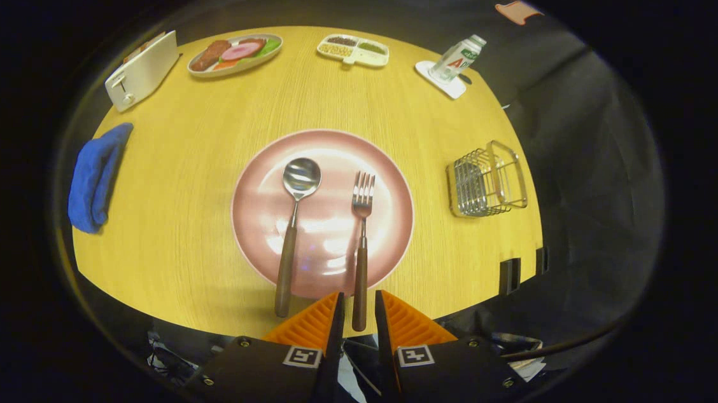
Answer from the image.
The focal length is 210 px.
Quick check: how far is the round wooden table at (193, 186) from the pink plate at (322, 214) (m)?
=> 0.169m
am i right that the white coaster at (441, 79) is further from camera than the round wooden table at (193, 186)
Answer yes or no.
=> yes
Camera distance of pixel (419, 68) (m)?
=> 0.393m
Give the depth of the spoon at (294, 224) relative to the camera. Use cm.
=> 20.4cm
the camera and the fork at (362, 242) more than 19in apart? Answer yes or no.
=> no
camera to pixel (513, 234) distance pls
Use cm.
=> 33.8cm
